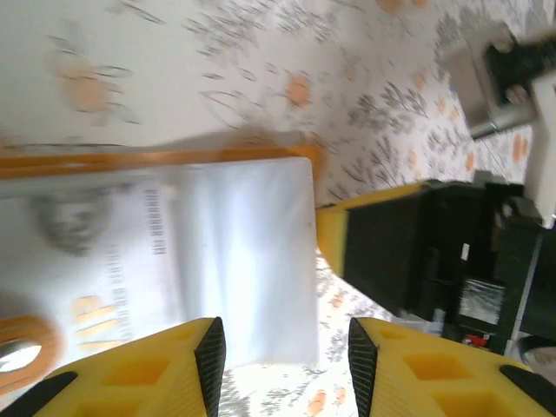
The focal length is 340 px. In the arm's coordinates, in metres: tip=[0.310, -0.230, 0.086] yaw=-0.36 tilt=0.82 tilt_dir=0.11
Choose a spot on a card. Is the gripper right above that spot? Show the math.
Card: pixel (113, 261)
Spot straight below the gripper: (183, 282)
Gap right in the picture ≈ -0.026 m
Gap up in the picture ≈ 0.014 m
Picture right, in the arm's axes = (cos(yaw), sin(yaw)) = (cos(-0.36), sin(-0.36)) = (0.936, -0.352)
Picture up, in the arm's axes = (-sin(yaw), cos(yaw)) = (0.352, 0.936)
Move = gap right × picture right + gap up × picture up = -0.026 × (0.936, -0.352) + 0.014 × (0.352, 0.936) = (-0.019, 0.022) m
New position = tip + move = (0.310, -0.230) + (-0.019, 0.022) = (0.291, -0.208) m
Distance to move = √((-0.019)² + 0.022²) = 0.029 m
Lined up (within 0.02 m)? 0.029 ≥ 0.02, so no
